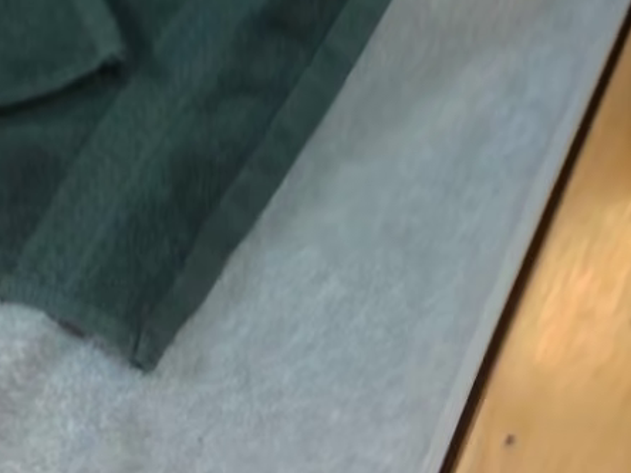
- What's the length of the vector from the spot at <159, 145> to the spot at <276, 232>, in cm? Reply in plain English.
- Around 5.0 cm.
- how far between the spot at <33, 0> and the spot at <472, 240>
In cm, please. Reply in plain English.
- roughly 17.8 cm
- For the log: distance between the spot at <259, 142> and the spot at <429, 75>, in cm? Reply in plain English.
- Looks like 8.2 cm.
